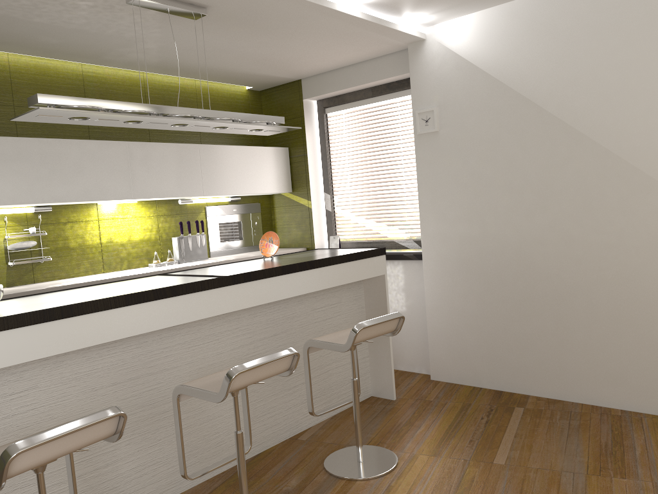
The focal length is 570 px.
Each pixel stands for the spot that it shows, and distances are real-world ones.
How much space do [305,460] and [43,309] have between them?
5.72ft

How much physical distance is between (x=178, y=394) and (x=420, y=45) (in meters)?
3.19

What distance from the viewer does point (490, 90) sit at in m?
4.04

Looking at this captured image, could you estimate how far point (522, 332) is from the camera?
161 inches

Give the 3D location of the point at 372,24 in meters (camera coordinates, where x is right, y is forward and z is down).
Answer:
(0.30, 3.88, -1.51)

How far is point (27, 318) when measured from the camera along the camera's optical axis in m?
2.27

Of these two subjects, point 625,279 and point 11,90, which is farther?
point 11,90

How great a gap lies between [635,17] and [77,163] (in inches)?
146

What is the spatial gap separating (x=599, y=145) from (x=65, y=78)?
3770mm

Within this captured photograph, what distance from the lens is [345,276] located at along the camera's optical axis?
3802 mm

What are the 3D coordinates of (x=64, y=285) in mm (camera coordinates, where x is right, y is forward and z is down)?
(-1735, 3738, 255)

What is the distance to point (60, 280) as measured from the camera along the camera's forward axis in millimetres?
4151

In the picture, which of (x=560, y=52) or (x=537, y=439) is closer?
(x=537, y=439)

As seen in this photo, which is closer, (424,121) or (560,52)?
(560,52)

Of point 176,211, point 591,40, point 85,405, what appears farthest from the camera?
point 176,211

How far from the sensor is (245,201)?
5528 millimetres

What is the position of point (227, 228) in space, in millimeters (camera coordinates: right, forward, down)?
(-954, 5338, -178)

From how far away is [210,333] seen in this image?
10.5 feet

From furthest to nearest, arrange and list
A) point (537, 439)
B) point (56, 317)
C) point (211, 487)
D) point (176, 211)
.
point (176, 211) > point (537, 439) > point (211, 487) > point (56, 317)

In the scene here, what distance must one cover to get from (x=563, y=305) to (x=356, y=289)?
143cm

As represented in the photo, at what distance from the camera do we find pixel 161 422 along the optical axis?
297cm

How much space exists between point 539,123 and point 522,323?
4.59ft

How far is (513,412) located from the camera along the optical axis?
379 centimetres
